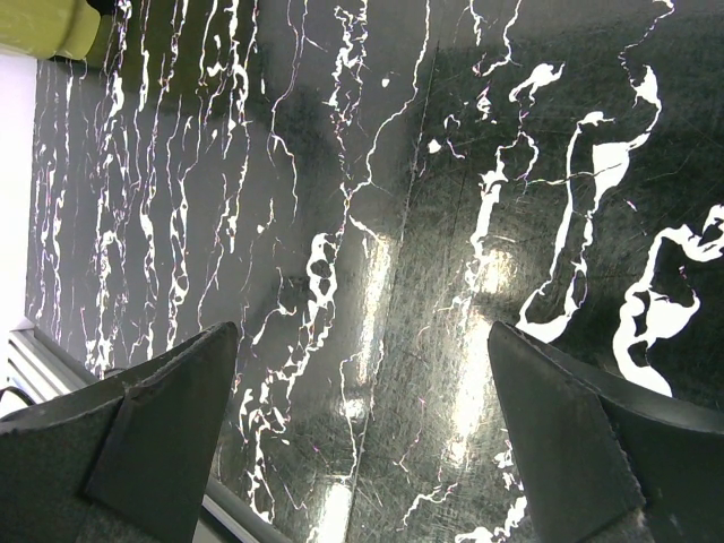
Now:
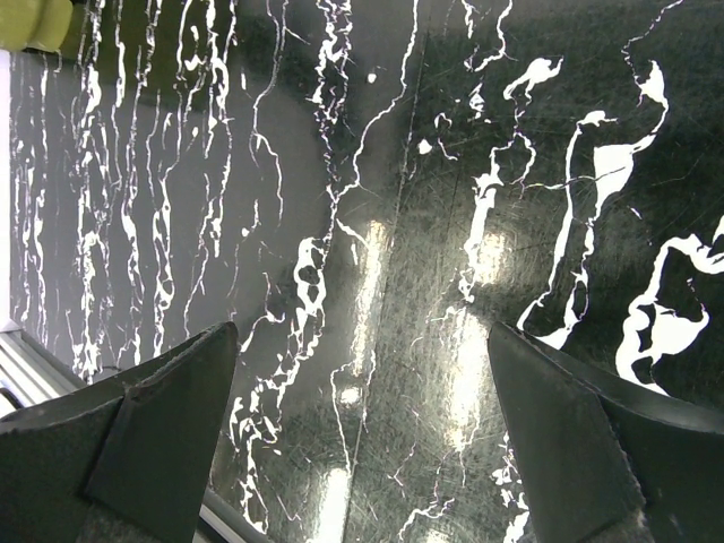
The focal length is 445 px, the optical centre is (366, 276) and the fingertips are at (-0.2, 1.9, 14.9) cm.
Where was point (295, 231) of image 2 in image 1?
[309, 227]
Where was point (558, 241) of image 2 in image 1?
[559, 233]
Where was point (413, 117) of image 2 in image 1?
[424, 118]
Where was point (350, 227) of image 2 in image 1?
[361, 223]
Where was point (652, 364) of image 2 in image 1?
[647, 348]
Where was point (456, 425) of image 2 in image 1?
[460, 411]
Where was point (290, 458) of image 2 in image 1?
[297, 448]
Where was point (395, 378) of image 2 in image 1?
[402, 366]
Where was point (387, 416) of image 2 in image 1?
[394, 404]
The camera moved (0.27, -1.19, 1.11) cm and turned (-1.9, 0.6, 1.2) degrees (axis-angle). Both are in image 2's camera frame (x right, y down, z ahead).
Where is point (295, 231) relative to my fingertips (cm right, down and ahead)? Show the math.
In image 1: (309, 227)
Lens distortion: small
With the camera's turn undone = (309, 227) rotated by (1.9, -0.6, -1.2) degrees = (303, 213)
Parallax in y = 213 − 231 = -18 px
Pixels from centre = 213 − 276 = -63 px
Depth = (focal length × move down − pixels from centre × move ahead) ÷ parallax = (445 × (-1.19) − (-63) × 1.11) ÷ (-18) = (-529.55 − (-69.93)) ÷ (-18) = -459.62 ÷ (-18) = 25.5 cm
Right of the camera = (x − centre x) × depth ÷ focal length = (295 − 366) × 25.5 ÷ 445 = -4.1 cm
Down from the camera = (y − centre y) × depth ÷ focal length = (231 − 276) × 25.5 ÷ 445 = -2.6 cm
From the fingertips = (right, down, depth) − fingertips = (-4.1, -2.6, 25.5) − (-0.2, 1.9, 14.9) = (-3.9, -4.5, 10.6) cm
Between the fingers? no
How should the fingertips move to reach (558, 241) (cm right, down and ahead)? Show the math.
In image 1: (559, 233)
Lens distortion: small
With the camera's turn undone = (559, 233) rotated by (1.9, -0.6, -1.2) degrees = (553, 214)
Parallax in y = 214 − 241 = -27 px
Pixels from centre = 214 − 276 = -62 px
Depth = (focal length × move down − pixels from centre × move ahead) ÷ parallax = (445 × (-1.19) − (-62) × 1.11) ÷ (-27) = (-529.55 − (-68.82)) ÷ (-27) = -460.73 ÷ (-27) = 17.1 cm
Right of the camera = (x − centre x) × depth ÷ focal length = (558 − 366) × 17.1 ÷ 445 = 7.4 cm
Down from the camera = (y − centre y) × depth ÷ focal length = (241 − 276) × 17.1 ÷ 445 = -1.3 cm
From the fingertips = (right, down, depth) − fingertips = (7.4, -1.3, 17.1) − (-0.2, 1.9, 14.9) = (7.6, -3.2, 2.2) cm
Between the fingers? no
